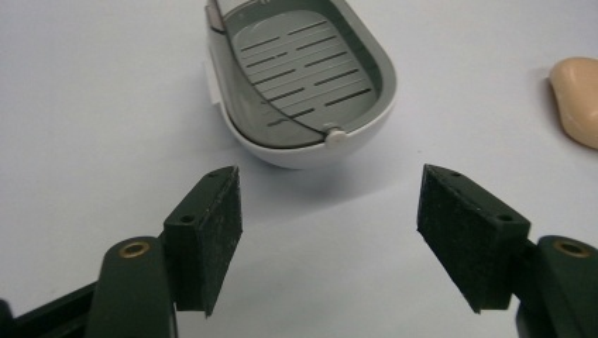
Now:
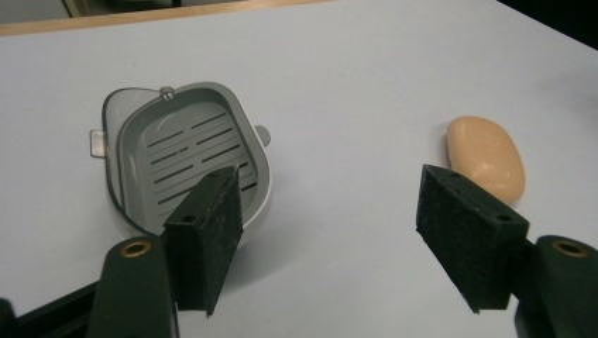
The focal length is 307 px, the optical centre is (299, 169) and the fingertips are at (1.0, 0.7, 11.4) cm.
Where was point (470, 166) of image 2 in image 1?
[586, 106]
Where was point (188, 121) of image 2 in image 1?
[284, 28]
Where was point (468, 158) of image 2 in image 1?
[582, 98]
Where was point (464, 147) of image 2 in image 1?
[576, 87]
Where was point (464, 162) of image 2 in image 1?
[578, 103]
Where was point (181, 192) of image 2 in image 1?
[283, 95]
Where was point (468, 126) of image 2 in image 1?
[579, 67]
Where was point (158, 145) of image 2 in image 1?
[253, 50]
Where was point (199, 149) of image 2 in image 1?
[300, 55]
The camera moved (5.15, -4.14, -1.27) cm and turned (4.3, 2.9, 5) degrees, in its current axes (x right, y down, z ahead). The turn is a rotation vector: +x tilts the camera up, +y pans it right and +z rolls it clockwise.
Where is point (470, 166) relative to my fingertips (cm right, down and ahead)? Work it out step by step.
In image 1: (586, 106)
Lens distortion: small
Corrected for the turn = (586, 106) rotated by (-4.3, -2.9, -5) degrees = (549, 109)
Parallax in x = 549 - 470 = 79 px
Pixels from centre = 549 - 299 = 250 px
Depth = (focal length * move right - pixels from centre * move ahead) / parallax = (307 * 5.15 - 250 * (-1.27)) / 79 = (1581.05 - (-317.5)) / 79 = 1898.55 / 79 = 24.0 cm
Right of the camera = (x - centre x) * depth / focal length = (470 - 299) * 24.0 / 307 = 13.4 cm
Down from the camera = (y - centre y) * depth / focal length = (166 - 169) * 24.0 / 307 = -0.2 cm
Offset = (right, down, depth) - fingertips = (13.4, -0.2, 24.0) - (1.0, 0.7, 11.4) = (12.4, -0.9, 12.6) cm
Would the fingertips close on that exact spot? no
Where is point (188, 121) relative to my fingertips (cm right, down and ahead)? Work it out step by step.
In image 1: (284, 28)
Lens distortion: small
Corrected for the turn = (284, 28) rotated by (-4.3, -2.9, -5) degrees = (258, 57)
Parallax in x = 258 - 188 = 70 px
Pixels from centre = 258 - 299 = -41 px
Depth = (focal length * move right - pixels from centre * move ahead) / parallax = (307 * 5.15 - (-41) * (-1.27)) / 70 = (1581.05 - 52.07) / 70 = 1528.98 / 70 = 21.8 cm
Right of the camera = (x - centre x) * depth / focal length = (188 - 299) * 21.8 / 307 = -7.9 cm
Down from the camera = (y - centre y) * depth / focal length = (121 - 169) * 21.8 / 307 = -3.4 cm
Offset = (right, down, depth) - fingertips = (-7.9, -3.4, 21.8) - (1.0, 0.7, 11.4) = (-8.9, -4.1, 10.4) cm
Would the fingertips close on that exact spot? no
